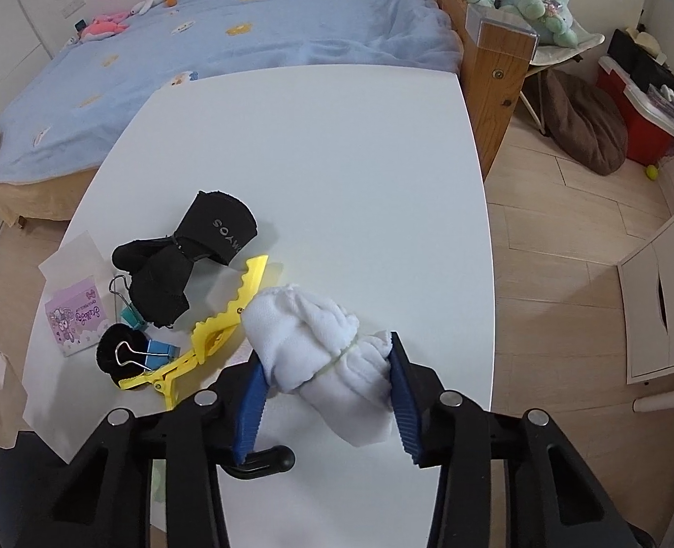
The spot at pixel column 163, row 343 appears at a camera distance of 14 centimeters.
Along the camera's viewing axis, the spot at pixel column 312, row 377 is 10 centimeters out.
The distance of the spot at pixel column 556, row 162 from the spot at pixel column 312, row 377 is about 107 centimeters.
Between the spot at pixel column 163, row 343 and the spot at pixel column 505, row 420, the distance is 16 centimeters.
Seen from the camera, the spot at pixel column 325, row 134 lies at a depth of 20 centimeters.
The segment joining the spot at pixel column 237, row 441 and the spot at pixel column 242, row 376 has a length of 3 centimeters.
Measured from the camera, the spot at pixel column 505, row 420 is 7 centimeters away.
